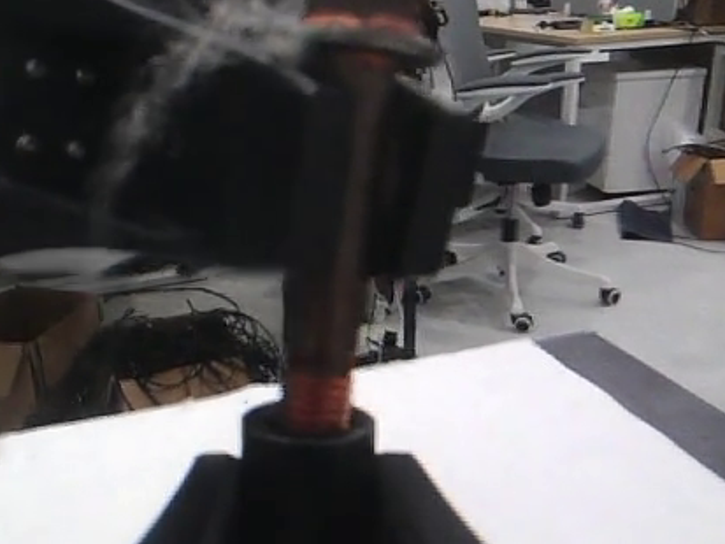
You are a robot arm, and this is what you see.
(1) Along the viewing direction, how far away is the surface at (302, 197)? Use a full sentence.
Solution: From where the picture was taken, the surface at (302, 197) is about 105mm away.
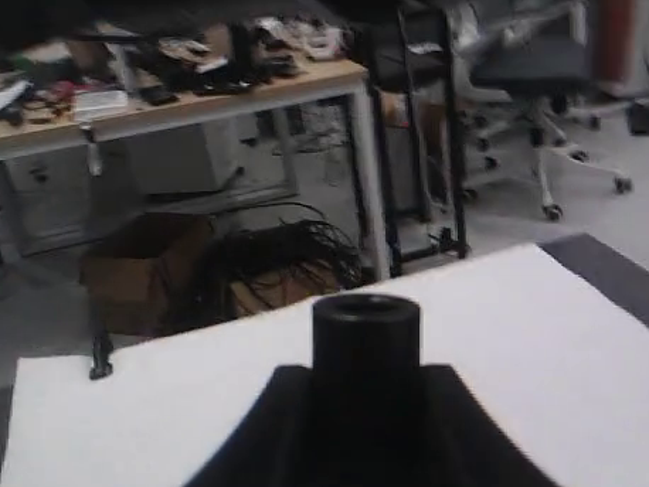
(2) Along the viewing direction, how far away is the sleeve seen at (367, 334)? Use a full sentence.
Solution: From where the picture was taken, the sleeve seen at (367, 334) is about 104mm away.
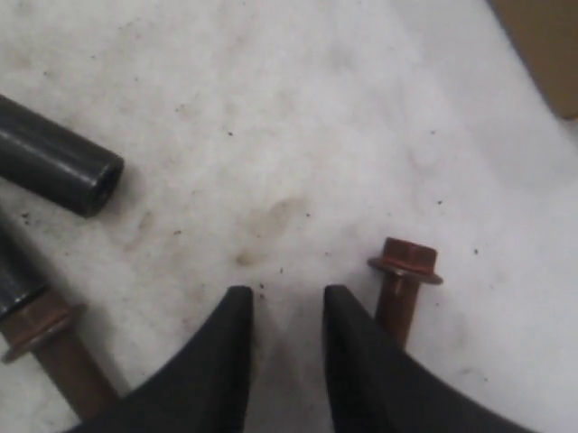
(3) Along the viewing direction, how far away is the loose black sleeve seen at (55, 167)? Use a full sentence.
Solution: From where the picture was taken, the loose black sleeve seen at (55, 167) is about 103mm away.
